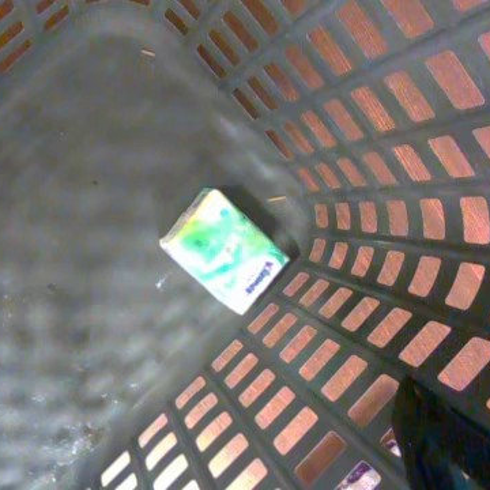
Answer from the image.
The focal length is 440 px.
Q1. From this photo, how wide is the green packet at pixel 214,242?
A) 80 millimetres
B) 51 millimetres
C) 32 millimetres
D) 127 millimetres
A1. B

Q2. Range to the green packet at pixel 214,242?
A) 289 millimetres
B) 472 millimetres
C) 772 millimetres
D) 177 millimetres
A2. A

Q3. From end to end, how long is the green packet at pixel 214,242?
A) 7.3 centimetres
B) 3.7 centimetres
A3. A

